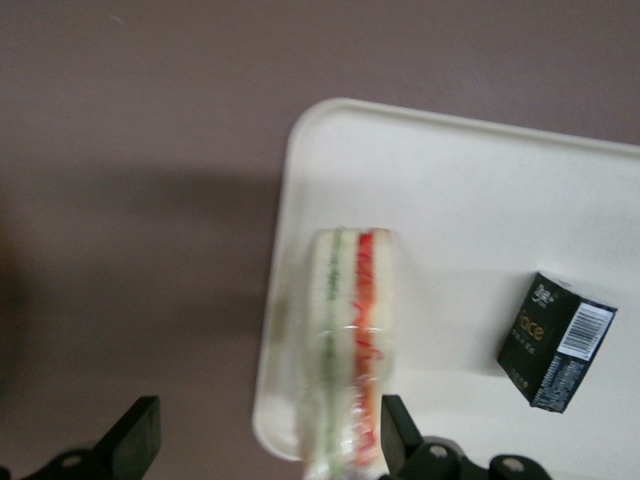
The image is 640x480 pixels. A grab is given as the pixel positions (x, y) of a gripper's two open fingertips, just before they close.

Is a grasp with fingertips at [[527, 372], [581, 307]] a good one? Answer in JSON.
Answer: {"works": false, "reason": "too_narrow"}

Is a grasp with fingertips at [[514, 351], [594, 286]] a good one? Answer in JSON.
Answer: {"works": false, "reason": "finger_hits_object"}

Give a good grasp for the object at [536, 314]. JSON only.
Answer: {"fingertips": [[512, 390], [598, 287]]}

